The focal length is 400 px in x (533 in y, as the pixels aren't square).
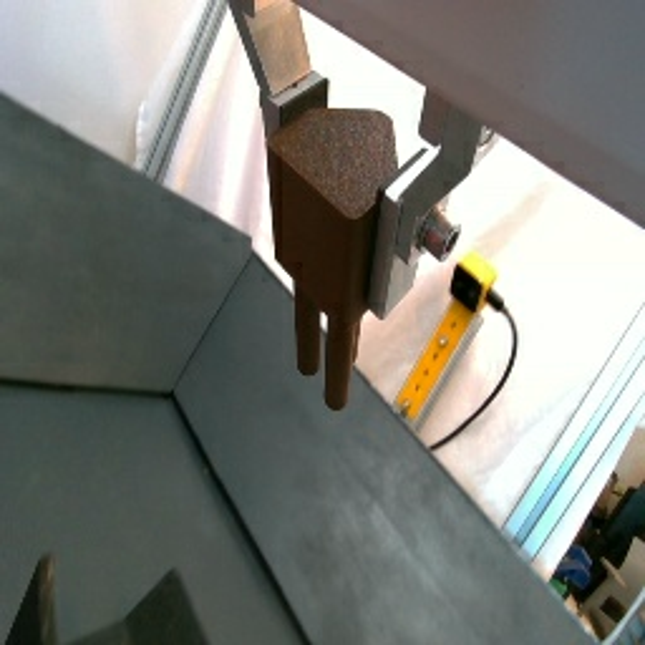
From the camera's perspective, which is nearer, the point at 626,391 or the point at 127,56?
the point at 626,391

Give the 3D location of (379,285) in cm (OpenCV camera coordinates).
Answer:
(2.0, -0.9, 12.2)

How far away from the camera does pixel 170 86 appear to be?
1.009 m

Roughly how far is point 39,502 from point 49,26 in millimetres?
826

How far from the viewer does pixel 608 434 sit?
0.426 metres

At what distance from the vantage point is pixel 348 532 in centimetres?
40.9

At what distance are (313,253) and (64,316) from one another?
1.247ft

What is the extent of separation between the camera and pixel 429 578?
385 mm

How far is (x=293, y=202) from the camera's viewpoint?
0.401 feet

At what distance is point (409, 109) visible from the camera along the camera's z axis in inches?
27.01

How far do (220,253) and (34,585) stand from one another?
1.422 ft

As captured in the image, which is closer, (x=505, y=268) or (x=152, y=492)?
(x=152, y=492)

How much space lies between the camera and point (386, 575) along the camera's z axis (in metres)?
0.387

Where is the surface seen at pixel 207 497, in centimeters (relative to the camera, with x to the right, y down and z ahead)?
(-11.6, 14.0, 42.5)

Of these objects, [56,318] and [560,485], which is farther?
[560,485]

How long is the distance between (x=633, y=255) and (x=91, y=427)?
633 mm

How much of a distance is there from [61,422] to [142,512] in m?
0.105

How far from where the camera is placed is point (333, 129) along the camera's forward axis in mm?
125

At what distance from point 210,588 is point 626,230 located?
1.852 ft

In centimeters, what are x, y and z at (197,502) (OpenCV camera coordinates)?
(-12.2, 13.9, 41.1)

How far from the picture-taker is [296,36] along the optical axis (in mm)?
125

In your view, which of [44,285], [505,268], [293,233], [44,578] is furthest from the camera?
[505,268]

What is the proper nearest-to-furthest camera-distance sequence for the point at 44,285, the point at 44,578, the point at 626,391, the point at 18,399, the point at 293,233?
1. the point at 293,233
2. the point at 44,578
3. the point at 18,399
4. the point at 44,285
5. the point at 626,391
